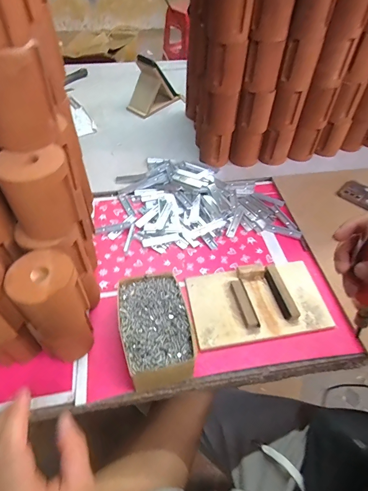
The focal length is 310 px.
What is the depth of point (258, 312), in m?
0.557
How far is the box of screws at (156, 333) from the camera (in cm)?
51.8
